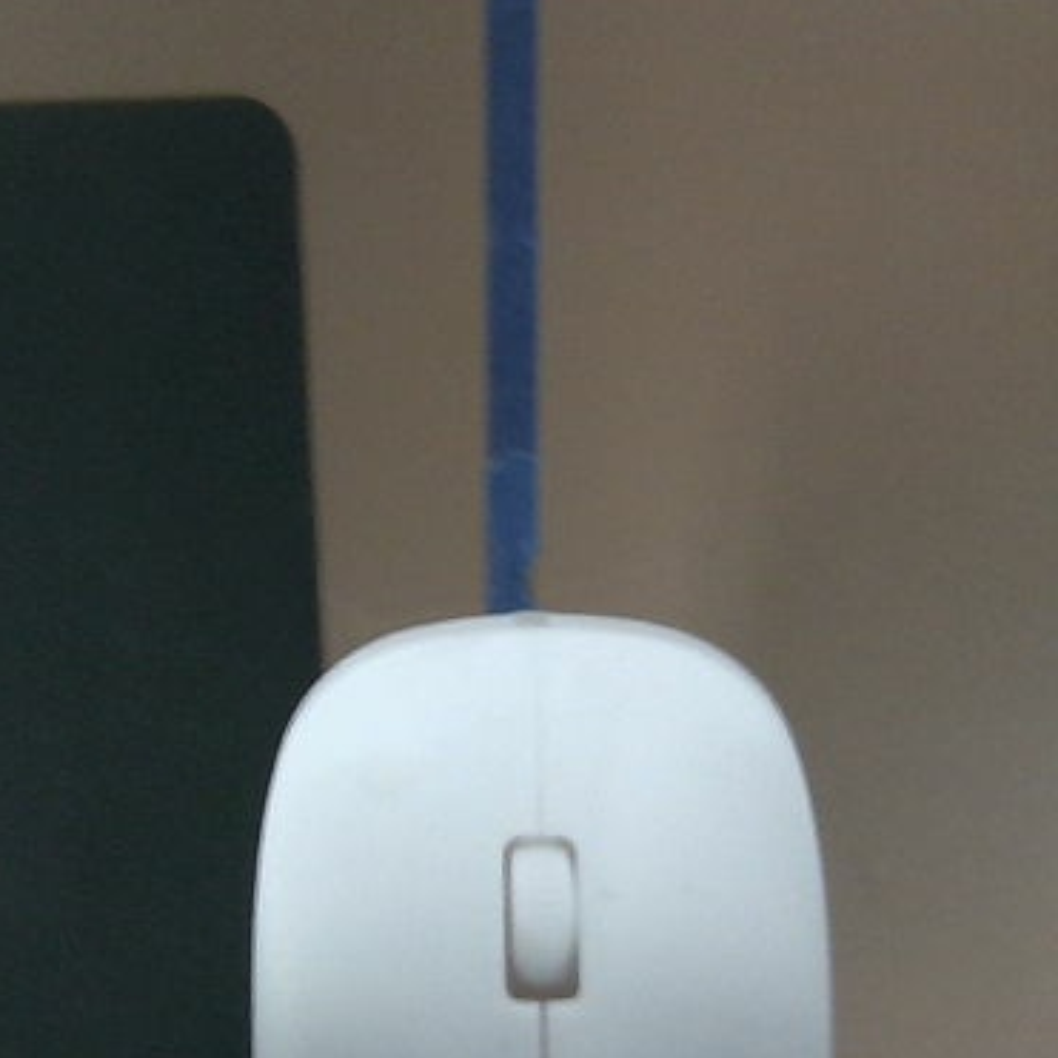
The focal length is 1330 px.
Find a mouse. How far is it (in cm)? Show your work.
Location: (543, 953)
Edge pixels: (255, 986), (828, 986)
Apparent span = 828 - 255 = 573 px
Actual span ~ 5.7 cm
Depth = focal length * actual span / apparent span = 1330 * 5.7 / 573 = 13.2 cm
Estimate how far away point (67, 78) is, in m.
0.243
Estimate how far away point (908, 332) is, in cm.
25.2
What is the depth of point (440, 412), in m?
0.250
